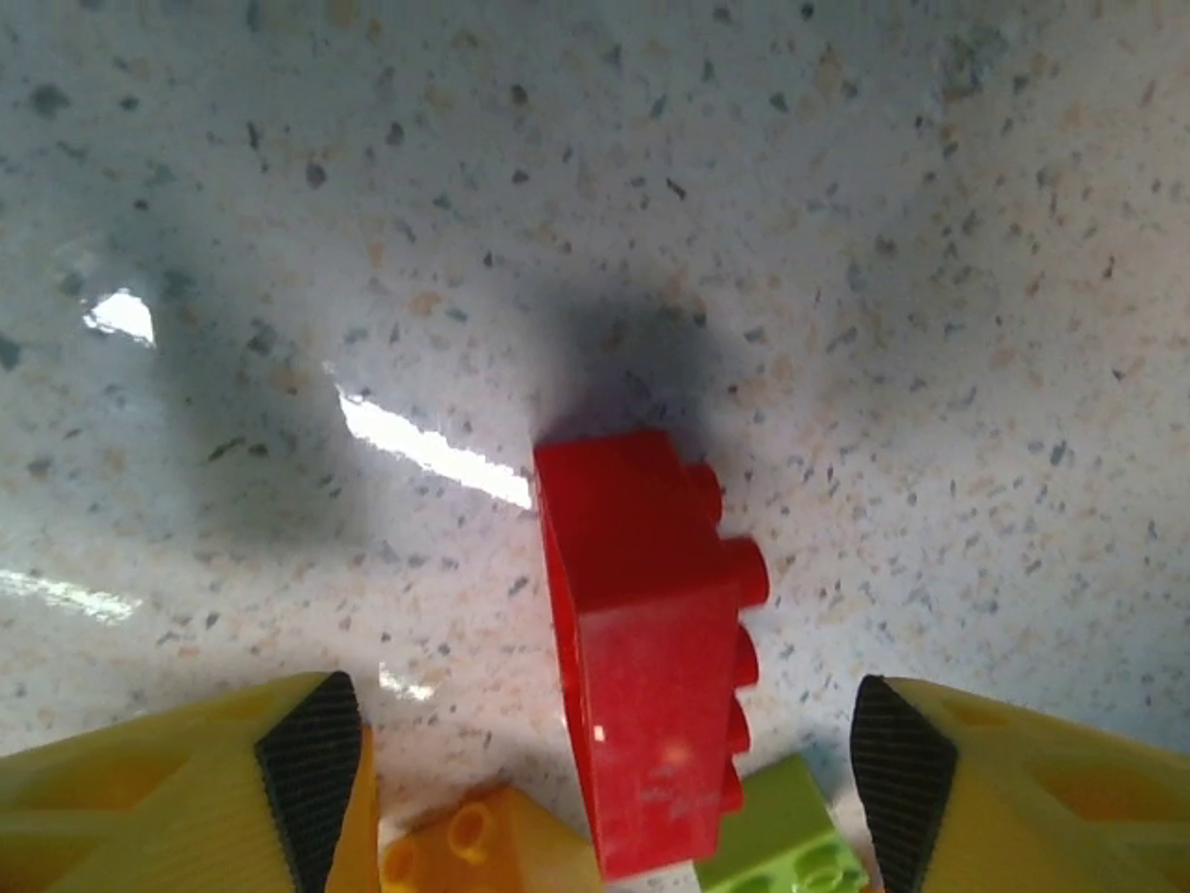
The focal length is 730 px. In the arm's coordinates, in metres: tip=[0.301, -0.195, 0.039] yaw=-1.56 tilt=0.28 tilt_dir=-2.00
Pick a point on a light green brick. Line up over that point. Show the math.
Light green brick: at (783, 845)
Going straight down, the gripper lands at: (604, 711)
Error right in the image ~ 0.041 m
Error up in the image ~ -0.075 m
Image right, in the arm's axes = (cos(yaw), sin(yaw)) = (cos(-1.56), sin(-1.56)) = (0.011, -1.000)
Image up, in the arm's axes = (-sin(yaw), cos(yaw)) = (1.000, 0.011)
Move = error right * image right + error up * image up = 0.041 * (0.011, -1.000) + (-0.075) * (1.000, 0.011) = (-0.075, -0.042) m
New position = tip + move = (0.301, -0.195) + (-0.075, -0.042) = (0.226, -0.237) m
Length of the move = sqrt((-0.075)**2 + (-0.042)**2) = 0.086 m
Lined up already (within 0.02 m)? 0.086 >= 0.02, so no
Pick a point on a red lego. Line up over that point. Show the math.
Red lego: at (651, 590)
Going straight down, the gripper lands at: (604, 711)
Error right in the image ~ 0.004 m
Error up in the image ~ 0.022 m
Image right, in the arm's axes = (cos(yaw), sin(yaw)) = (cos(-1.56), sin(-1.56)) = (0.011, -1.000)
Image up, in the arm's axes = (-sin(yaw), cos(yaw)) = (1.000, 0.011)
Move = error right * image right + error up * image up = 0.004 * (0.011, -1.000) + 0.022 * (1.000, 0.011) = (0.022, -0.004) m
New position = tip + move = (0.301, -0.195) + (0.022, -0.004) = (0.323, -0.199) m
Length of the move = sqrt(0.022**2 + (-0.004)**2) = 0.022 m
Lined up already (within 0.02 m)? 0.022 >= 0.02, so no
